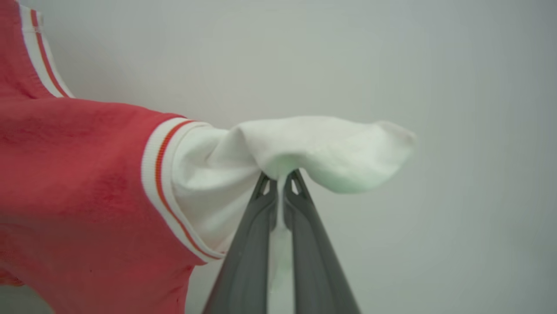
How far does the camera sit from the spot at pixel [200, 64]?
Answer:
242 mm from the camera.
Would you say the spot at pixel [217, 30] lies more than 500 mm from where the camera is?
Answer:
Nope
Give me the depth of the spot at pixel [373, 76].
Answer:
Maybe 246 mm.
Give an estimate of the distance between the spot at pixel [425, 104] and the spot at pixel [373, 76].
Answer:
Best guess: 72 mm.
what is distance of the spot at pixel [349, 49] to the camera
Answer:
Close to 237 mm.
Let me know whether the spot at pixel [342, 102] is farther from the camera than 200 mm.
Answer:
Yep
From the spot at pixel [349, 49], how far is the spot at pixel [217, 30]?
Answer:
About 148 mm.
What is the distance between the camera and the spot at pixel [425, 104]?
Answer:
The spot at pixel [425, 104] sits about 249 mm away.
